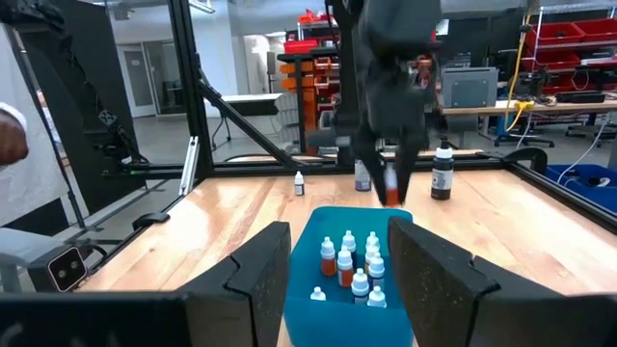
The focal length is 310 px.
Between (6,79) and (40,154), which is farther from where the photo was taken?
(40,154)

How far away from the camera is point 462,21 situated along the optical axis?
4046 mm

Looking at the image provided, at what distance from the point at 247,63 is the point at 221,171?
4161 mm

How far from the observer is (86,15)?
289.9 centimetres

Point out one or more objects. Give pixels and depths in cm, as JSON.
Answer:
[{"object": "tray", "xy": [333, 226], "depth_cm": 42.4}]

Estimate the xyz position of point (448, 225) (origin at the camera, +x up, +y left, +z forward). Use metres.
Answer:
(-0.083, -0.224, 0.512)

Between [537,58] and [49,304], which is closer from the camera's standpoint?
[49,304]

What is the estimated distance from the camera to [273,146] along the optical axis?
2.685 ft

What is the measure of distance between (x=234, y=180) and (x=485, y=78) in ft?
7.55

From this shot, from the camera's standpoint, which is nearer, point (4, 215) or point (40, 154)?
point (4, 215)

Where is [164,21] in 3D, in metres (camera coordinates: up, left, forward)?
(2.098, 2.028, 4.243)

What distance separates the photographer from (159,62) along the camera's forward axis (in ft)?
14.48

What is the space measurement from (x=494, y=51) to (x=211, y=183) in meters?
4.54

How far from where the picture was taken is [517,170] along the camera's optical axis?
72.7cm

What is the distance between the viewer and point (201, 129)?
2.635 feet

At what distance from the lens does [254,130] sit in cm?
81.4

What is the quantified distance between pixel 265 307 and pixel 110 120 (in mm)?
898

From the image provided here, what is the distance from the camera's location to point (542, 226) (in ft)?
1.61
